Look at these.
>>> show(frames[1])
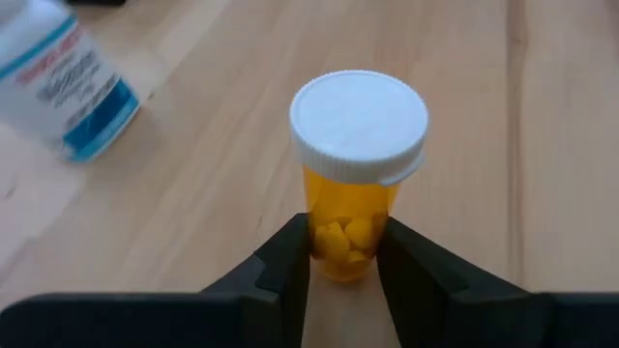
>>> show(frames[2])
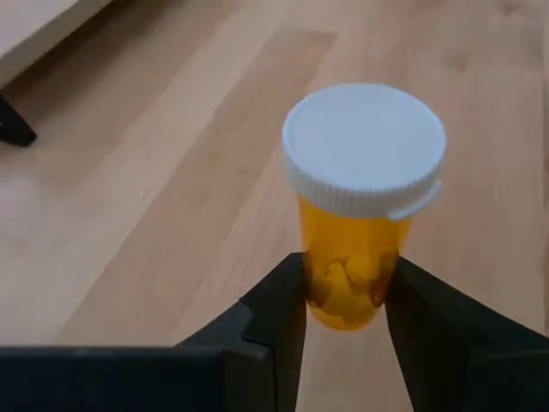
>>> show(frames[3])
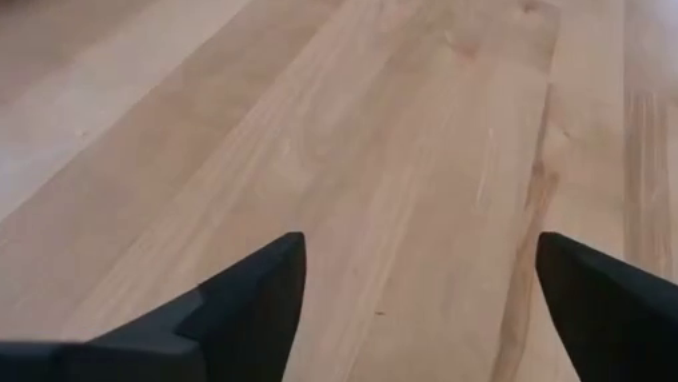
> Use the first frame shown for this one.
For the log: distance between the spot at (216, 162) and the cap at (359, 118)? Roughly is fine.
4 in.
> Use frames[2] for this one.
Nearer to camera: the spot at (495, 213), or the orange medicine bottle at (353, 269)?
The orange medicine bottle at (353, 269).
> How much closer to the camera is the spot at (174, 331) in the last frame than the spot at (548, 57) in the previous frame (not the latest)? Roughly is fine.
6 in.
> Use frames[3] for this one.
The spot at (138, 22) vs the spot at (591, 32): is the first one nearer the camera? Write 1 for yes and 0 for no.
1
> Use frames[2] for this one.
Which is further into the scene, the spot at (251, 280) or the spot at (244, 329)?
The spot at (251, 280).
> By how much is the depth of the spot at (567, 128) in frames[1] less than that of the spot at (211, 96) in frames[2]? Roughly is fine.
4 in.
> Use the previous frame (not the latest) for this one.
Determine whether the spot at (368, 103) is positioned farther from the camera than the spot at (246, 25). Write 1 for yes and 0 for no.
0
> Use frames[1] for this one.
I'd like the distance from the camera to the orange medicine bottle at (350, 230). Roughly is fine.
3 in.
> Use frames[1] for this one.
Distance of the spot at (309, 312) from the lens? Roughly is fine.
4 in.
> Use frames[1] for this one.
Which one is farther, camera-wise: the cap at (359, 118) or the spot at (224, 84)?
The spot at (224, 84).
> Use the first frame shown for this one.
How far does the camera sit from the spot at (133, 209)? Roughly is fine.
6 in.
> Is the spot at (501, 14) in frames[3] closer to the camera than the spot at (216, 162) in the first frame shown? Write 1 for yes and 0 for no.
0
